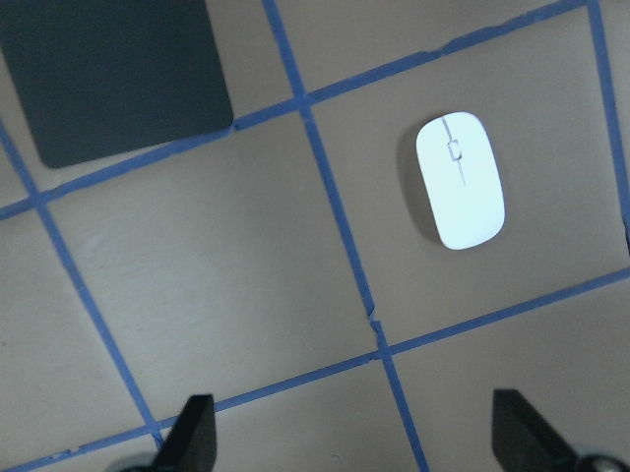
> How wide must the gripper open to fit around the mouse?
5.9 centimeters
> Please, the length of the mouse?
11.3 centimeters
